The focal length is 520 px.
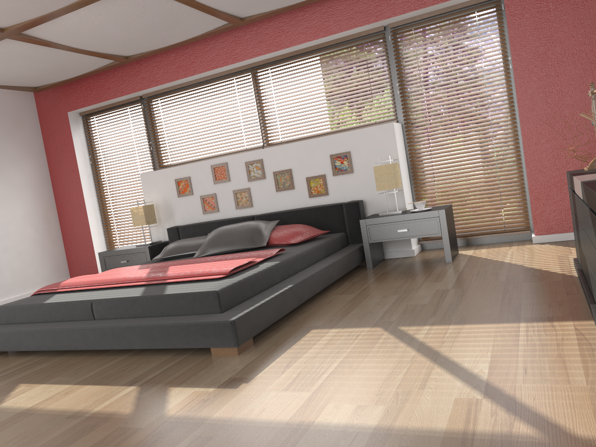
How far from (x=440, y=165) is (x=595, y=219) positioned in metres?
2.88

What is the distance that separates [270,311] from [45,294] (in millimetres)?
1863

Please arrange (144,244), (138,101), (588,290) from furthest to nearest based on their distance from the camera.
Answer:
(138,101)
(144,244)
(588,290)

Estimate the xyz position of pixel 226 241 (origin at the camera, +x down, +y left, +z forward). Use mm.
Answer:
(157, 617, 4428)

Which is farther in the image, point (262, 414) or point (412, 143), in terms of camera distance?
point (412, 143)

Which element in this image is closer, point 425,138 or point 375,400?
point 375,400

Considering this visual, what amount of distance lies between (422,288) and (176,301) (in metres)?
1.56

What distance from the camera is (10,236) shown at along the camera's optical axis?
5890mm

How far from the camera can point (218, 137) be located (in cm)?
560

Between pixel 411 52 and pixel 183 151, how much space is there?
8.93 ft

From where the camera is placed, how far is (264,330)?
298cm

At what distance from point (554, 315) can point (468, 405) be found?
3.27 feet

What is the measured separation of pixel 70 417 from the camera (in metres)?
2.13

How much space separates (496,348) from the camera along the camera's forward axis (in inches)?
83.6

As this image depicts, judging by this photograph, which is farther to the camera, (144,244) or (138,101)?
(138,101)

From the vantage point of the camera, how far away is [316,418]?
5.77ft

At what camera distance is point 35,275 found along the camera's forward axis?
613 cm

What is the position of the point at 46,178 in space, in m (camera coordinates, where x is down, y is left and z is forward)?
(-0.55, 3.13, 6.41)

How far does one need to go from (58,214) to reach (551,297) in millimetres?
5788

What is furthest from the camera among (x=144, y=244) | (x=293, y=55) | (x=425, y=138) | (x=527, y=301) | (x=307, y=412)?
(x=144, y=244)

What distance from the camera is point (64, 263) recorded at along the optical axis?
257 inches

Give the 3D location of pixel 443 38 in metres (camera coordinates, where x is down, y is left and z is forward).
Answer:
(-1.63, -1.27, 4.53)

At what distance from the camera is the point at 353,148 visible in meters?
4.71
